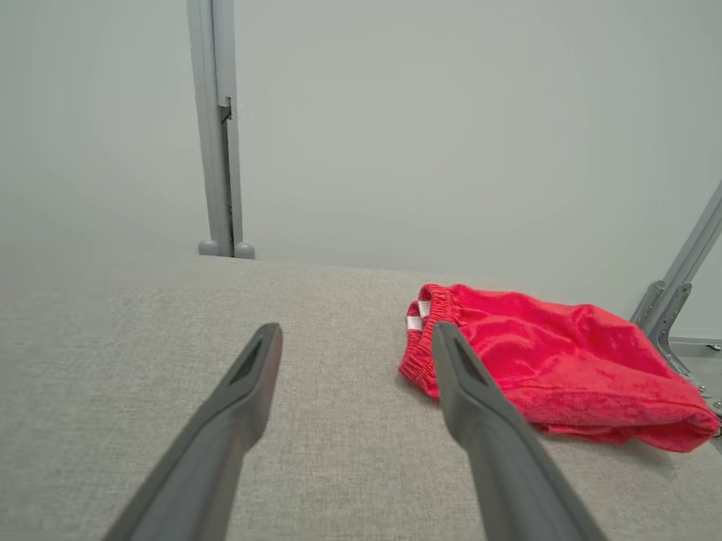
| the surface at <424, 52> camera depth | 59.3 cm |
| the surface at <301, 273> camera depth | 40.0 cm |
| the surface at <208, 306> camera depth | 31.4 cm |
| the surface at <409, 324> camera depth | 33.0 cm |
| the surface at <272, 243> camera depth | 73.5 cm |
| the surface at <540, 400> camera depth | 24.1 cm |
